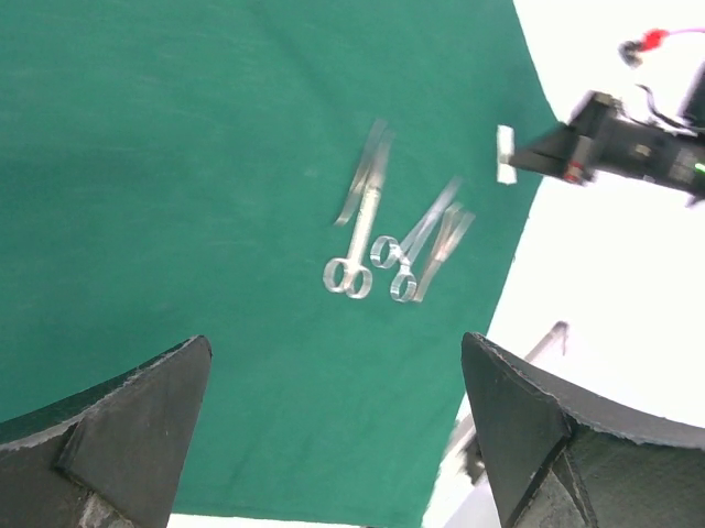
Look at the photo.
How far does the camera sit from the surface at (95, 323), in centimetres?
22.6 centimetres.
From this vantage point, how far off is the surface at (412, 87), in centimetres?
38.9 centimetres.
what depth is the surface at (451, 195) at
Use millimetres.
463 millimetres.
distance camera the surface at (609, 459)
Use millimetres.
65 millimetres.
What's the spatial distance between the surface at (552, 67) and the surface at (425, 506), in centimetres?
62.3 centimetres.
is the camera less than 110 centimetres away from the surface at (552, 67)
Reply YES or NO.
YES.
